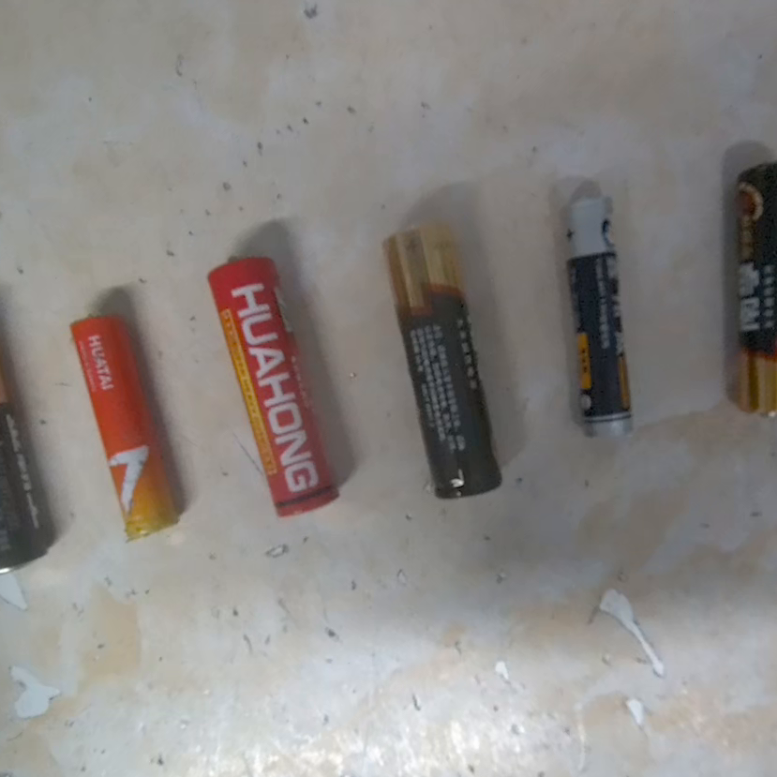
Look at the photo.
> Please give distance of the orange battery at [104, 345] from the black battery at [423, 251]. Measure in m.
About 0.066 m.
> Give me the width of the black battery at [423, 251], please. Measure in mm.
About 13 mm.
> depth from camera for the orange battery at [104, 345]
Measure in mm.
About 127 mm.
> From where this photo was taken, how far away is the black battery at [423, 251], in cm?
About 11.8 cm.
